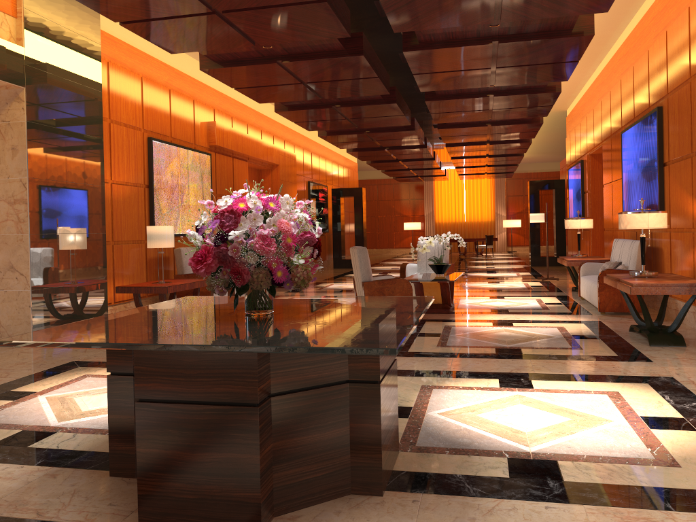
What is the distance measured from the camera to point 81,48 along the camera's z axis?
726 cm

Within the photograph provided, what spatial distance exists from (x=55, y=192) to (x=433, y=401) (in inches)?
197

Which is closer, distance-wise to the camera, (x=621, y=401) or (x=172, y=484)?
(x=172, y=484)

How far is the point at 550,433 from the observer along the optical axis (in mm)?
3314

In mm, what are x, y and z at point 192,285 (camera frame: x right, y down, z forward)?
(-2006, 620, 7744)

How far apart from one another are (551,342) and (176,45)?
513 cm

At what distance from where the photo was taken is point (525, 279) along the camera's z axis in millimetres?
13342

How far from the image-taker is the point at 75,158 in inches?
280

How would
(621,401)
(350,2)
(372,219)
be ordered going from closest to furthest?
(621,401), (350,2), (372,219)

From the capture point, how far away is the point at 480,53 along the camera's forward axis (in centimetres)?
736

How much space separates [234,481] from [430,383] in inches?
94.6

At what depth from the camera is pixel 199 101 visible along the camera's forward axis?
10.5 m

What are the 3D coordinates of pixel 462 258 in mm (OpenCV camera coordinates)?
(4416, 837, 23225)

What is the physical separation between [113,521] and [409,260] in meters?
20.5

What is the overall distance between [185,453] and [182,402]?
0.19 metres

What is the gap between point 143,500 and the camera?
238 cm

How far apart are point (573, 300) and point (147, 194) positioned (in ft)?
21.7

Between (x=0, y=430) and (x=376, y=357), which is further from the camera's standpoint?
(x=0, y=430)

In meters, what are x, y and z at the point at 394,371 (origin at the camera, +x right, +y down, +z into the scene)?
(0.23, 0.67, 2.99)

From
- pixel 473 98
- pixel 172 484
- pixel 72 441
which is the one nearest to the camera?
pixel 172 484

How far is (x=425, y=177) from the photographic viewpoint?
24.7 meters

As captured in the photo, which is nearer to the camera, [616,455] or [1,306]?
[616,455]

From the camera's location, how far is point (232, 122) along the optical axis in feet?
38.7
